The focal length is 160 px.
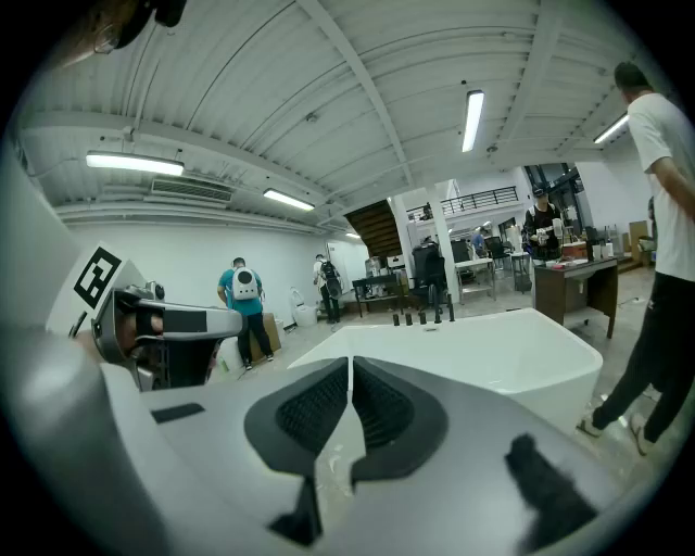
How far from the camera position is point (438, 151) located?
2.262 m

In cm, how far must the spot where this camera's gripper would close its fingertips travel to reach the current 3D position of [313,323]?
411.3

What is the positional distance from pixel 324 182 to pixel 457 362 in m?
3.496

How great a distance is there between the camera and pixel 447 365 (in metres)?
0.940

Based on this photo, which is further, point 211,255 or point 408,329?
point 211,255

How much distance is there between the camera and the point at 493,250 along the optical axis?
146.05 inches

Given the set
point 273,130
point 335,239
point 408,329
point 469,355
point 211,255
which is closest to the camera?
point 469,355

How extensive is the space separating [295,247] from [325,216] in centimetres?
122.1

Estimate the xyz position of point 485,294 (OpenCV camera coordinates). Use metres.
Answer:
(2.994, 0.400, 3.050)

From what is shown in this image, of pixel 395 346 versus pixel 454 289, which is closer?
pixel 395 346

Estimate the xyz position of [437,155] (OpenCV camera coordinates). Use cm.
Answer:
(165.5, -233.9, 253.7)

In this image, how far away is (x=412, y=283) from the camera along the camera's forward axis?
3.875 metres

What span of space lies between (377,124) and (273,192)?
1.873 meters

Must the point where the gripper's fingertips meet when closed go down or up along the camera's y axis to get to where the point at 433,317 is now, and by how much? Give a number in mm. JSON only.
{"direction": "down", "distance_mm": 664}

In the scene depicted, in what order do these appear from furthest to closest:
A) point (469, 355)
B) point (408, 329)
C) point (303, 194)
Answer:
point (303, 194), point (408, 329), point (469, 355)

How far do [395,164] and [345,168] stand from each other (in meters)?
0.984

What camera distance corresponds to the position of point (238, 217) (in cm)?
287.0

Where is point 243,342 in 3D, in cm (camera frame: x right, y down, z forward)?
(-160.6, 98.4, 210.7)

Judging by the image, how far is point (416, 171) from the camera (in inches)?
121.53

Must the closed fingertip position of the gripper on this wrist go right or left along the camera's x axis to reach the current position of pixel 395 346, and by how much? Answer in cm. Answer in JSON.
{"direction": "right", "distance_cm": 34.2}

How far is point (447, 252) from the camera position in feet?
10.238

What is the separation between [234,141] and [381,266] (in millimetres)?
4682

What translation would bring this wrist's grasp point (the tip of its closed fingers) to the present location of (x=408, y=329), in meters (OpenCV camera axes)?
(0.424, 0.329, 1.018)

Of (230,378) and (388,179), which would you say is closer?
(230,378)

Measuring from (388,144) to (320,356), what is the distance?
3013 mm

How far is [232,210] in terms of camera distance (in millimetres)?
3062

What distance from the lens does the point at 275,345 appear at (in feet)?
8.609
